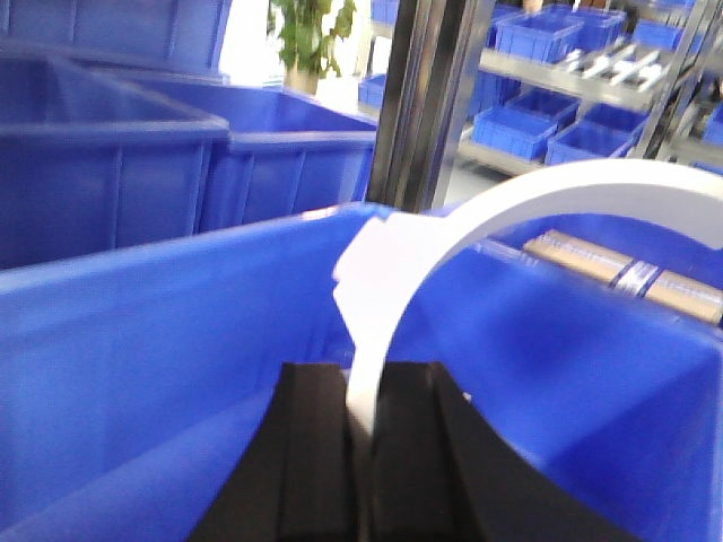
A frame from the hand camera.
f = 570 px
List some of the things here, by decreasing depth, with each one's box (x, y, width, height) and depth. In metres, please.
blue plastic bin: [0, 0, 232, 72]; 1.109 m
blue plastic bin: [132, 76, 244, 155]; 0.701 m
blue plastic bin: [0, 58, 228, 211]; 0.506 m
blue plastic bin: [0, 206, 723, 336]; 0.355 m

